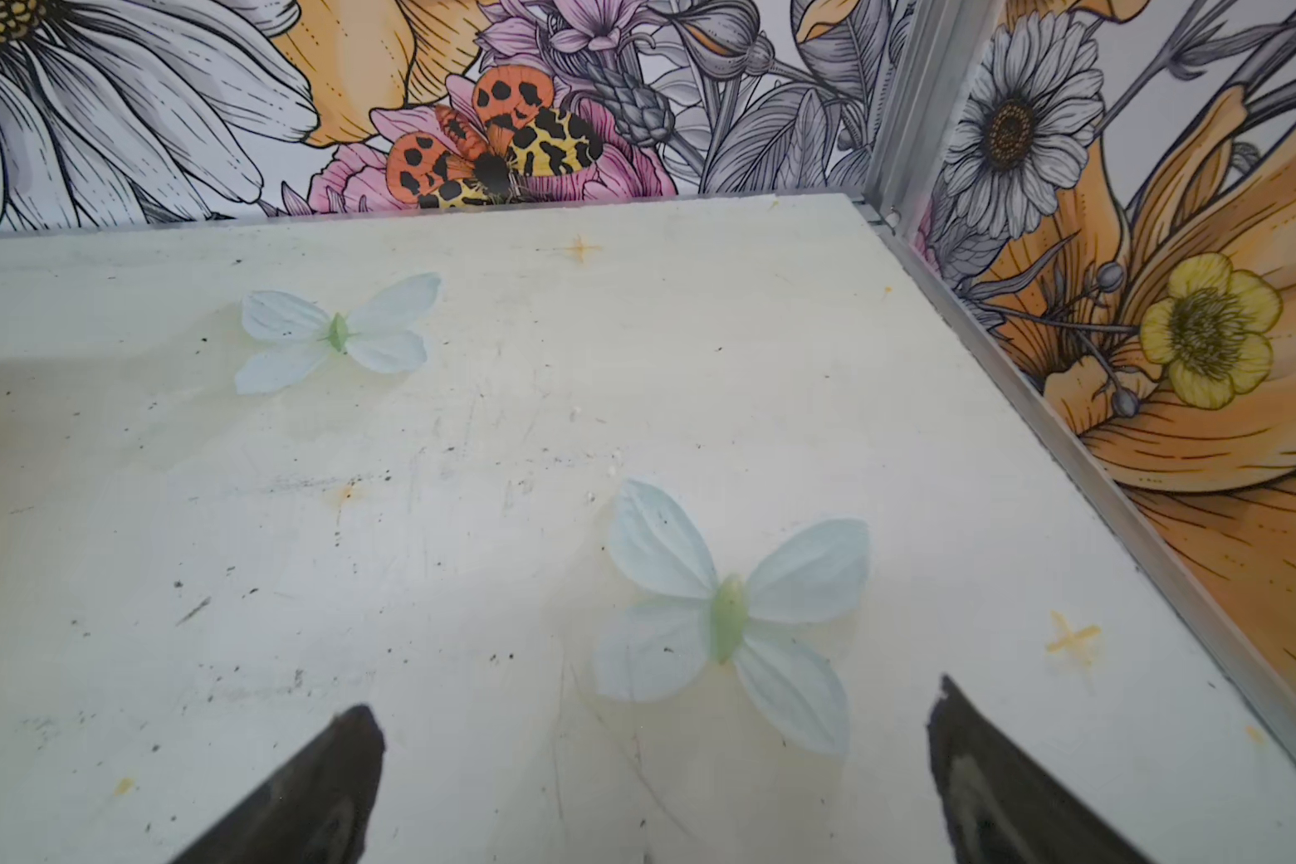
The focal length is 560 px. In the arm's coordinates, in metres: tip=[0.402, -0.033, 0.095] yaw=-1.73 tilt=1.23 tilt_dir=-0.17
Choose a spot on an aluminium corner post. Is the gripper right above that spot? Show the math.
Aluminium corner post: at (911, 62)
Where the gripper would land: (644, 832)
Offset right in the image ~ 0.187 m
Offset up in the image ~ 0.409 m
Image right, in the arm's axes = (cos(yaw), sin(yaw)) = (cos(-1.73), sin(-1.73)) = (-0.159, -0.987)
Image up, in the arm's axes = (-sin(yaw), cos(yaw)) = (0.987, -0.159)
Move = offset right * image right + offset up * image up = 0.187 * (-0.159, -0.987) + 0.409 * (0.987, -0.159) = (0.374, -0.250) m
Target = tip + move = (0.402, -0.033) + (0.374, -0.250) = (0.776, -0.283) m
Length of the move = sqrt(0.374**2 + (-0.250)**2) = 0.450 m
Lined up (within 0.02 m)? 0.450 >= 0.02, so no
